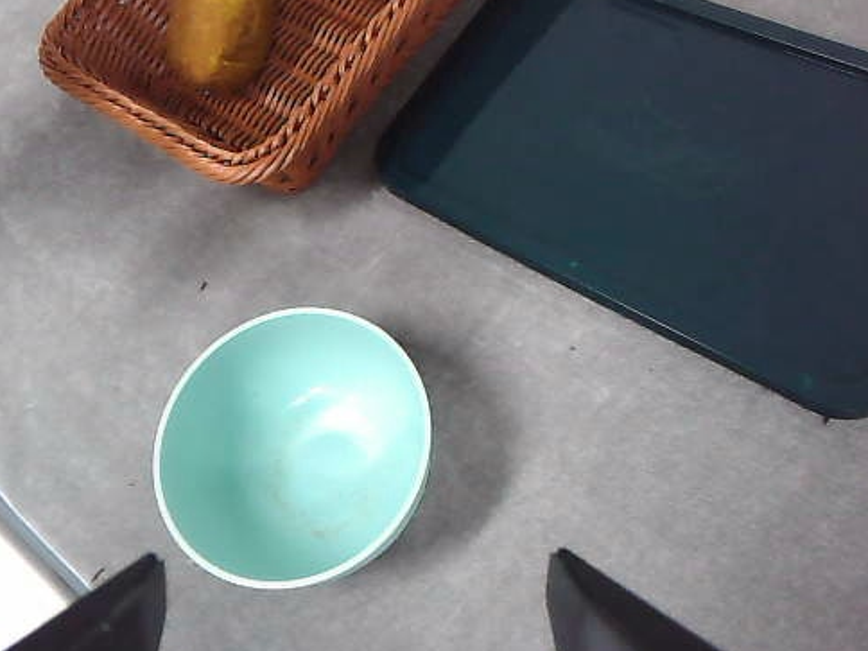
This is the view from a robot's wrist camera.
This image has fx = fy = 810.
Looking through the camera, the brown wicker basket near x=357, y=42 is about 38.5 cm away.
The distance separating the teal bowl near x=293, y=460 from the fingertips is 26.0 cm.
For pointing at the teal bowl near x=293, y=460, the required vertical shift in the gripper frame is down.
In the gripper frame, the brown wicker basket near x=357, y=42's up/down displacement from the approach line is 8.5 cm up.
